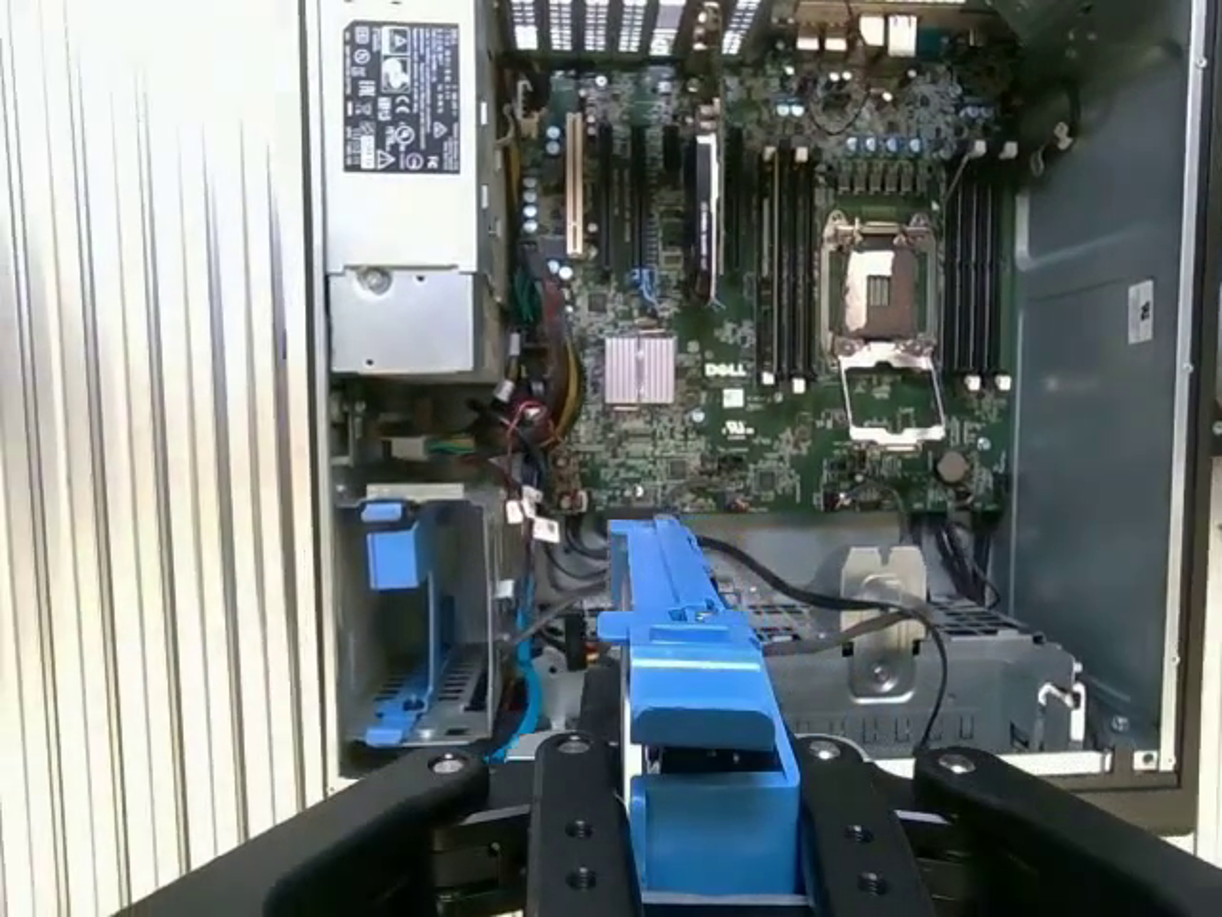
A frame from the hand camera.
Suppose the wrist-camera picture is spun 180 degrees. Of the blue bracket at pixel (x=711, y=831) or the square silver chip at pixel (x=638, y=362), which ends up closer to the image's top?
The blue bracket.
Comparing closeness to the camera, which of these claims is accurate: the blue bracket is nearer or the square silver chip at pixel (x=638, y=362) is nearer?
The blue bracket is nearer.
A rangefinder aimed at the square silver chip at pixel (x=638, y=362) accidentally measured the blue bracket instead. Is the resulting reading for the square silver chip at pixel (x=638, y=362) too high or too low?
Too low.
